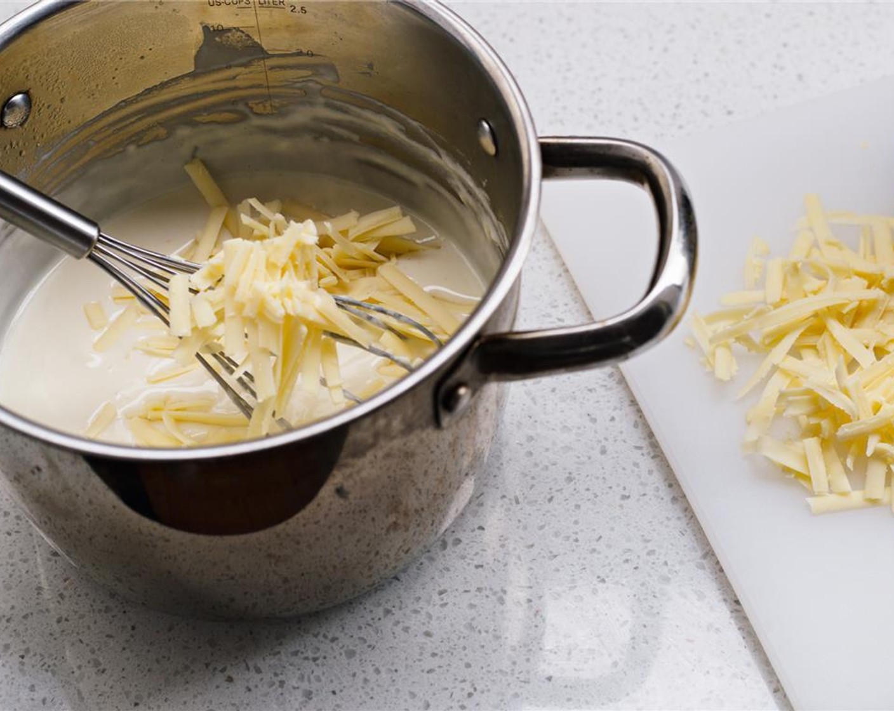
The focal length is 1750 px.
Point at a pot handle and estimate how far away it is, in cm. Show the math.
Location: (606, 331)
Edge pixels: (445, 422), (673, 167)
Size in pixels = √((673 - 445)² + (422 - 167)²) = 342 px
Physical size ≈ 10.8 cm
Depth = focal length × physical size / size in pixels = 1750 × 10.8 / 342 = 55.3 cm
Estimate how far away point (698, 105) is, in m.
0.812
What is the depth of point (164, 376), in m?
0.668
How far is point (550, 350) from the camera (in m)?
0.551
